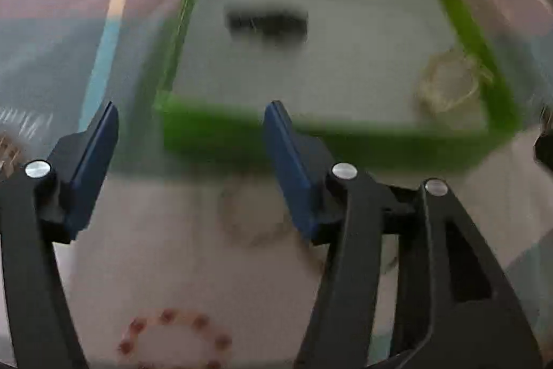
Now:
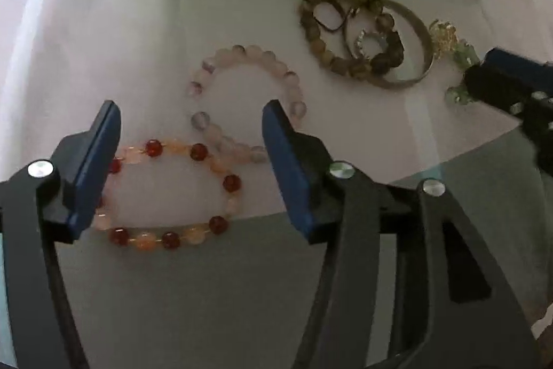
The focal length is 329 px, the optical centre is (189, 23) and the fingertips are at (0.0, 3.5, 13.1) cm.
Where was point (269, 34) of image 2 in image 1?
[275, 258]
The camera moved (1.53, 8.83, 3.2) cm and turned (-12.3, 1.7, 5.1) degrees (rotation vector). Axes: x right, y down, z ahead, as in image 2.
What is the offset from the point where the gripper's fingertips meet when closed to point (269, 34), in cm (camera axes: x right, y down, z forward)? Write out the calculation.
Same point in image 1: (275, 258)
Lens distortion: too large to triangulate
Depth: about 16.8 cm
Right of the camera = (x - centre x) * depth / focal length = (269 - 189) * 16.8 / 329 = 4.1 cm
Down from the camera = (y - centre y) * depth / focal length = (34 - 23) * 16.8 / 329 = 0.6 cm
From the fingertips = (right, down, depth) - fingertips = (4.1, 0.6, 16.8) - (0.0, 3.5, 13.1) = (4.1, -2.9, 3.7) cm
Is that point where the fingertips would close? no
